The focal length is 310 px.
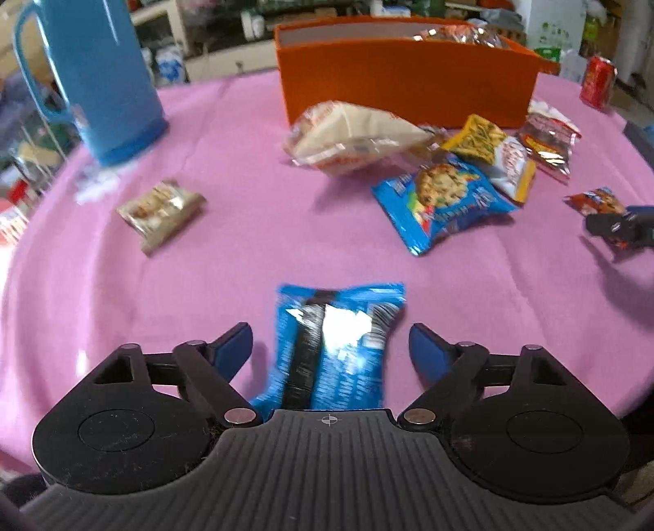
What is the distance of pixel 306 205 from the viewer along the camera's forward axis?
0.233 m

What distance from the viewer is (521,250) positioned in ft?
0.632

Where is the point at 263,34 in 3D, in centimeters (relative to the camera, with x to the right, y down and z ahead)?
(-34.9, -111.0, 119.5)

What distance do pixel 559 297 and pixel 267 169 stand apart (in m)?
0.261

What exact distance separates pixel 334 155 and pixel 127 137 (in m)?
0.295

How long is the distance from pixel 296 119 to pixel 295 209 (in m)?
0.098

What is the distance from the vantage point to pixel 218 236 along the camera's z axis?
221 mm

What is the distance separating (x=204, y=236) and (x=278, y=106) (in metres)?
0.224

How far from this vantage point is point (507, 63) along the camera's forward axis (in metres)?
0.227

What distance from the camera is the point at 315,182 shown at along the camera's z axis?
25.0 cm

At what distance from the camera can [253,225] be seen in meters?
0.225

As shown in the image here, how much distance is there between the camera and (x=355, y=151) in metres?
0.201

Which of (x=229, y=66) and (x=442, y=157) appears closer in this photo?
(x=442, y=157)

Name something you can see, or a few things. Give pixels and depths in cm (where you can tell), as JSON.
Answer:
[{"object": "blue foil snack pack", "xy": [333, 347], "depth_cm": 13.0}, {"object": "bread bag", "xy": [352, 137], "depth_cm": 19.7}, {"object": "small beige cookie pack", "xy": [162, 210], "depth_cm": 21.6}, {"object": "blue thermos", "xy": [90, 78]}, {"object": "blue cookie pack", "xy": [442, 200], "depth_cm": 19.5}]

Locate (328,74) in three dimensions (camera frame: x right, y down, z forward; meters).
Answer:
(-0.005, -0.159, 0.232)

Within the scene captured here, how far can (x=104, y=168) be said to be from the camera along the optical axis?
0.323 metres

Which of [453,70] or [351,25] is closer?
[453,70]

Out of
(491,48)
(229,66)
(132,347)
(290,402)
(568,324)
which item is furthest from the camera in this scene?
(229,66)
